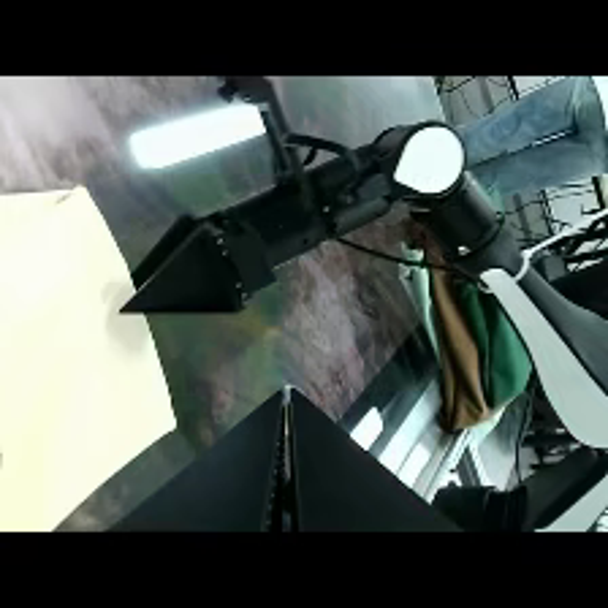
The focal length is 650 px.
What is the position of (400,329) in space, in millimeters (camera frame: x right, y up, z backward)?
(164, -22, -917)

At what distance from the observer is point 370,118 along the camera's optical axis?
37.45 inches

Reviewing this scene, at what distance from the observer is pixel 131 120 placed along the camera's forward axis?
0.577 m

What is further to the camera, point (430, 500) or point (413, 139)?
point (430, 500)

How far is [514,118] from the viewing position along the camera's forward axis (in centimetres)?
229.8

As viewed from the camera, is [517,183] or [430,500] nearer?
[430,500]

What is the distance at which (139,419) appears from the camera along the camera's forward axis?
1.673 ft

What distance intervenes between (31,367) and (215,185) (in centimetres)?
29.0

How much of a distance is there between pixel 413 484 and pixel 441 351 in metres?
0.200

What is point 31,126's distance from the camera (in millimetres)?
492

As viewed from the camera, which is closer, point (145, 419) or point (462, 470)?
point (145, 419)

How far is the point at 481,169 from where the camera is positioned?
2435 mm

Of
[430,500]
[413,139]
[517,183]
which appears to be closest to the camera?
[413,139]

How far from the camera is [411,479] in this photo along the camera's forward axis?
85.8cm

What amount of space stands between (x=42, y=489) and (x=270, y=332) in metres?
0.304

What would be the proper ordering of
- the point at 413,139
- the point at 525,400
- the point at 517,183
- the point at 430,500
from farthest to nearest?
the point at 517,183 > the point at 525,400 > the point at 430,500 > the point at 413,139

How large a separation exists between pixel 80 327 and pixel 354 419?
0.413 metres

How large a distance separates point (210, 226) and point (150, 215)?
156 millimetres

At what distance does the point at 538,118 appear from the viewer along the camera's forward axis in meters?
2.240

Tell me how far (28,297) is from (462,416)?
2.305ft

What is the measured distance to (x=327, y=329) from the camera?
2.530 ft

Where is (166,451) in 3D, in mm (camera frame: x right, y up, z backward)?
(-98, -116, -549)

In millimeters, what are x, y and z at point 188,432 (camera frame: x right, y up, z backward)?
(-83, -104, -571)
